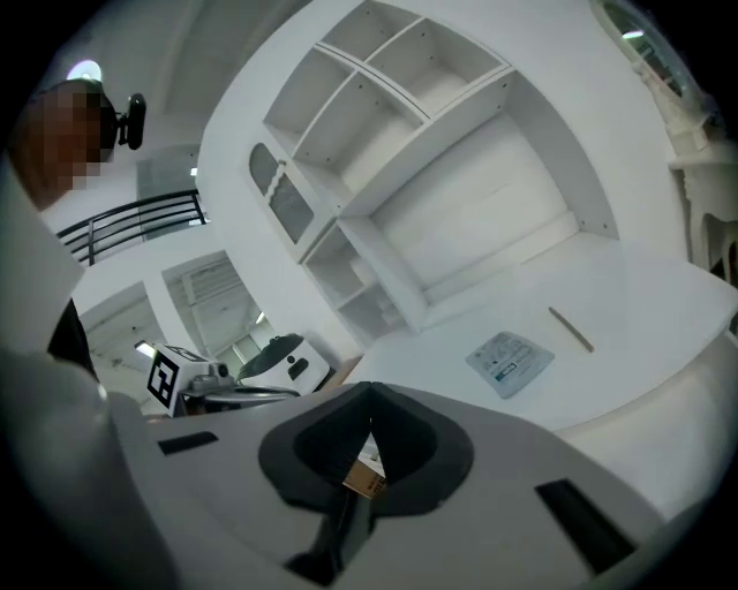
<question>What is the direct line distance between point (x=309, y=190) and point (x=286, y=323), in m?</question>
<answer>1.338 m</answer>
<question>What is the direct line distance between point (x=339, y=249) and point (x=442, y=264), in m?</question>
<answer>0.515 m</answer>
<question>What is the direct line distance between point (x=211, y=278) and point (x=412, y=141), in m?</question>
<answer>2.981 m</answer>
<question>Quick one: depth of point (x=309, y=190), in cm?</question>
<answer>54.4 cm</answer>
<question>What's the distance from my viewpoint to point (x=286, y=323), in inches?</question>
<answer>61.6 in</answer>
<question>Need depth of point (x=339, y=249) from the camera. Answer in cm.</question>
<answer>88.7 cm</answer>
